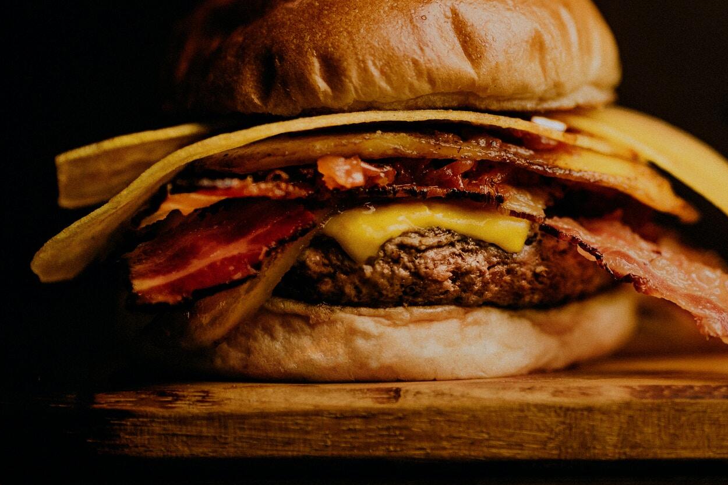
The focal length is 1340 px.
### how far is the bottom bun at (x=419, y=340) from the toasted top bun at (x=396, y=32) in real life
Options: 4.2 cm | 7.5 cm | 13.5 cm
7.5 cm

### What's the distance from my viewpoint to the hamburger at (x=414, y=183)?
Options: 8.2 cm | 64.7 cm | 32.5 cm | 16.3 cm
32.5 cm

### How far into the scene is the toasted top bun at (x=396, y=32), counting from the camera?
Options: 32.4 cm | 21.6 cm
32.4 cm

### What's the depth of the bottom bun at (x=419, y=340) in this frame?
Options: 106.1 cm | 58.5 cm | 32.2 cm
32.2 cm

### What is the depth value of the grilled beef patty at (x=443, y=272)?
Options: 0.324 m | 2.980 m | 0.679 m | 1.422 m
0.324 m

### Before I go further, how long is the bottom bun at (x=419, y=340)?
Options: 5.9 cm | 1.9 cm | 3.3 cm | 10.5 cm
10.5 cm

